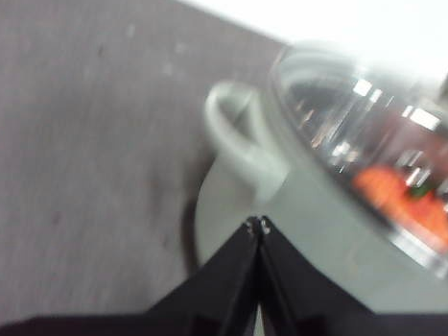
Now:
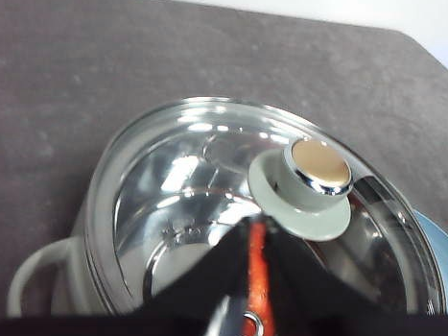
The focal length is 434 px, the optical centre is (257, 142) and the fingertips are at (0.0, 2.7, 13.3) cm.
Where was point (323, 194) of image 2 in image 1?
out of view
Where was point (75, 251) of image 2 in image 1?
[255, 102]
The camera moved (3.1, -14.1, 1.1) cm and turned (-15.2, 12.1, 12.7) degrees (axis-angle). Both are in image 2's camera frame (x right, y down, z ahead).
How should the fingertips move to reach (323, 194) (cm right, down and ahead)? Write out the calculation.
Same point in image 1: out of view, so can't triangulate
Depth ~ 24.1 cm
Right of the camera = (x - centre x) * depth / focal length = (323 - 257) * 24.1 / 434 = 3.7 cm
Down from the camera = (y - centre y) * depth / focal length = (194 - 142) * 24.1 / 434 = 2.9 cm
From the fingertips = (right, down, depth) - fingertips = (3.7, 2.9, 24.1) - (0.0, 2.7, 13.3) = (3.7, 0.2, 10.8) cm
Between the fingers? no
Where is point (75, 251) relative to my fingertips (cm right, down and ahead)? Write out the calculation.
Same point in image 1: (255, 102)
Lens distortion: small
Without the rotation = (255, 102) rotated by (15.2, -12.1, -12.7) degrees = (136, -10)
Disparity in y = -10 - 251 = -261 px
Pixels from centre = -10 - 142 = -152 px
Depth = (focal length * move down - pixels from centre * move ahead) / disparity = (434 * (-14.1) - (-152) * 1.1) / (-261) = (-6119.4 - (-167.2)) / (-261) = -5952.2 / (-261) = 22.8 cm
Right of the camera = (x - centre x) * depth / focal length = (75 - 257) * 22.8 / 434 = -9.6 cm
Down from the camera = (y - centre y) * depth / focal length = (251 - 142) * 22.8 / 434 = 5.7 cm
From the fingertips = (right, down, depth) - fingertips = (-9.6, 5.7, 22.8) - (0.0, 2.7, 13.3) = (-9.6, 3.0, 9.5) cm
Between the fingers? no
